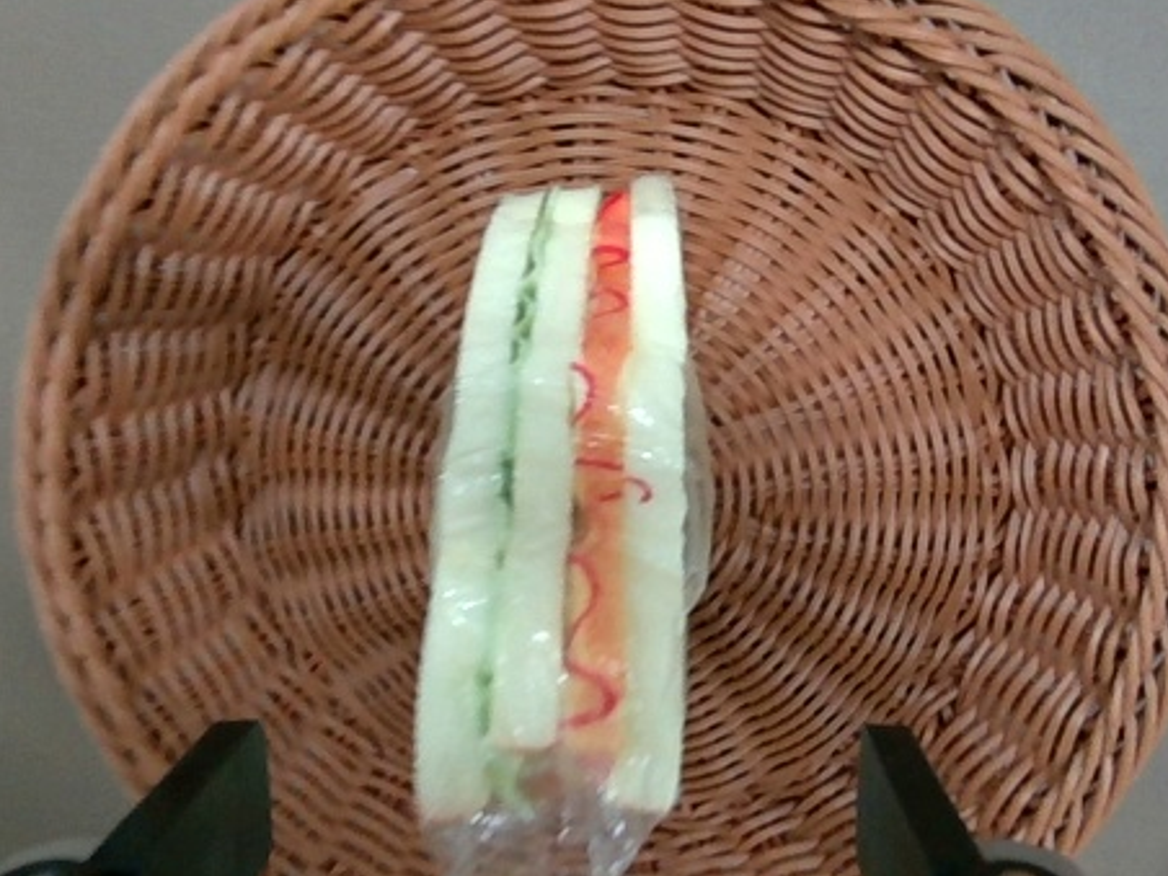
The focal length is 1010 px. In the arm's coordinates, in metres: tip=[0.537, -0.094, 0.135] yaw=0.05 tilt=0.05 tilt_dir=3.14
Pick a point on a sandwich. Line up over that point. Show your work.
Sandwich: pixel (562, 523)
Spot straight below the gripper: (579, 704)
Error right in the picture ≈ -0.006 m
Error up in the picture ≈ 0.027 m
Picture right, in the arm's axes = (cos(yaw), sin(yaw)) = (cos(0.05), sin(0.05)) = (0.999, 0.050)
Picture up, in the arm's axes = (-sin(yaw), cos(yaw)) = (-0.050, 0.999)
Move = error right * picture right + error up * picture up = -0.006 * (0.999, 0.050) + 0.027 * (-0.050, 0.999) = (-0.007, 0.027) m
Goal = tip + move = (0.537, -0.094) + (-0.007, 0.027) = (0.530, -0.067) m
Distance to move = sqrt((-0.007)^2 + 0.027^2) = 0.028 m
Lined up before the move (within 0.02 m)? 0.028 >= 0.02, so no
